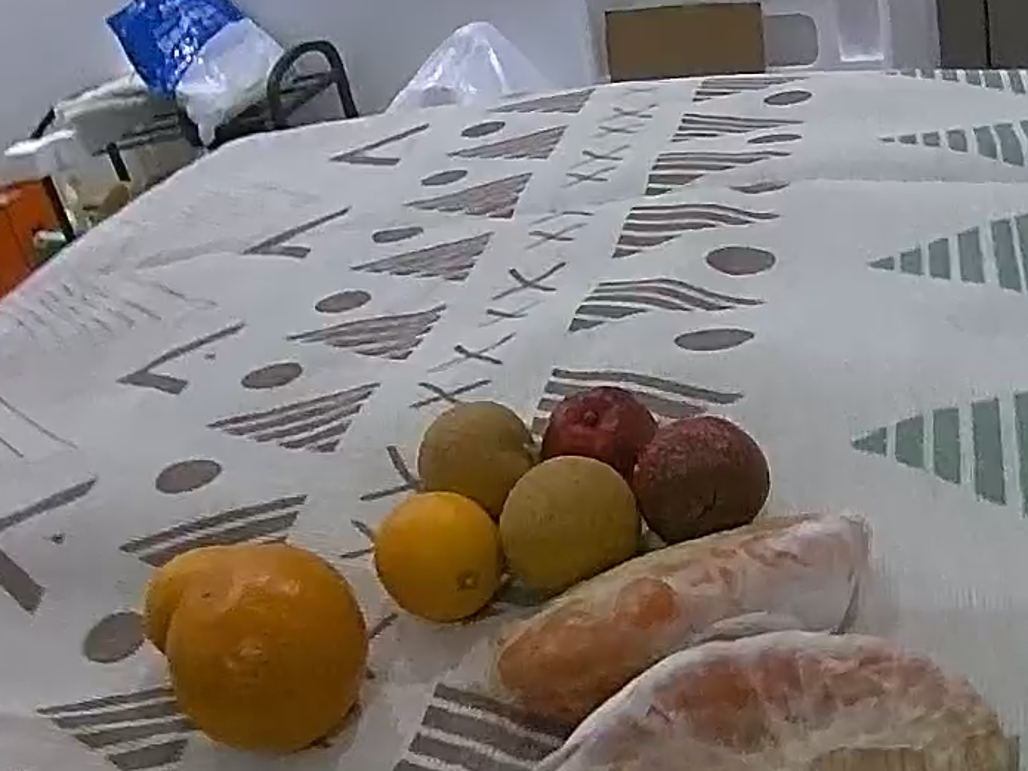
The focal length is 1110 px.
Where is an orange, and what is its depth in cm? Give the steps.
Pixel: (268, 638)
Opposite edges: (248, 748), (285, 545)
Span in the image = √((285 - 248)² + (748 - 545)²) = 206 px
Physical span ≈ 3.7 cm
Distance from the camera = focal length · physical span / span in the image = 1110 · 3.7 / 206 = 19.9 cm
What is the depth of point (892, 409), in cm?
23.9
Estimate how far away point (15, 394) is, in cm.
33.5
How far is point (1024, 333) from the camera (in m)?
0.252
